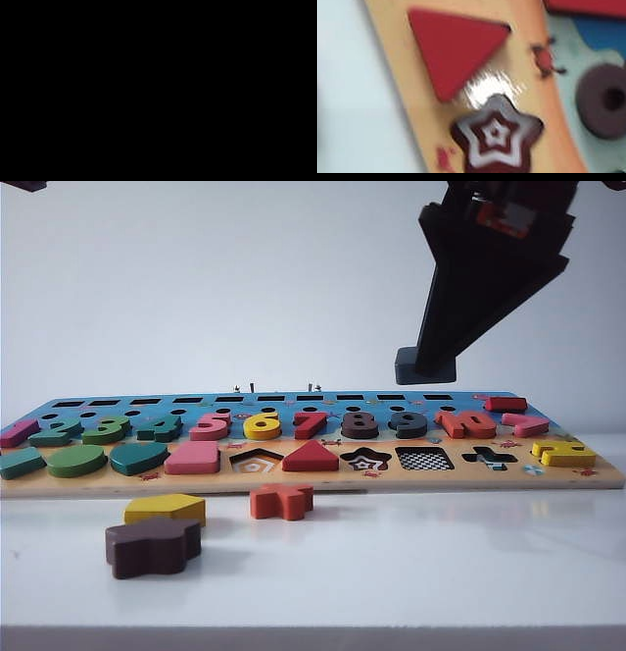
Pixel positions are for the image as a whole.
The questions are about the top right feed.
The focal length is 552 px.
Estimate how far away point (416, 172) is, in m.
0.207
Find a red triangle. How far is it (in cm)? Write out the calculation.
Position in the image: (453, 49)
Endpoints: (446, 101), (460, 14)
Apparent size = sqrt((460 - 446)^2 + (101 - 14)^2) = 88 px
True size ≈ 3.0 cm
Distance = focal length * true size / apparent size = 552 * 3.0 / 88 = 18.8 cm
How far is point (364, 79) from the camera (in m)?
0.200
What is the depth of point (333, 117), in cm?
19.7
